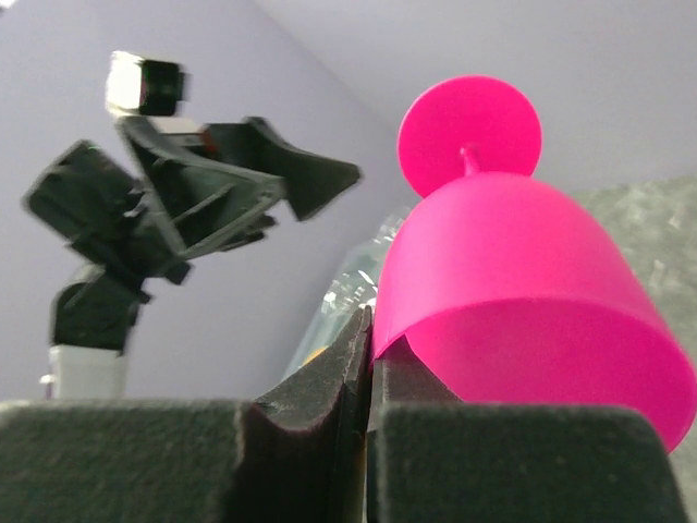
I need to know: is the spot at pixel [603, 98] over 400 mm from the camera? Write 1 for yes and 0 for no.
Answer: 1
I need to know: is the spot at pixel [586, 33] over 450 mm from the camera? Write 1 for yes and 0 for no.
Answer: 1
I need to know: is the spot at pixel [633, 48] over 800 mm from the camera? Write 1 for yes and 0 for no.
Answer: 0
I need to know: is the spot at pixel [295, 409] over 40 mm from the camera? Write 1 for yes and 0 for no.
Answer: 1
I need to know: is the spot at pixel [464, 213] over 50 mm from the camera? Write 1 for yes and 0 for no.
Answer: 1
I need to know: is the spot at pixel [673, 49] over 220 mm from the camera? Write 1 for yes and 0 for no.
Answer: 1
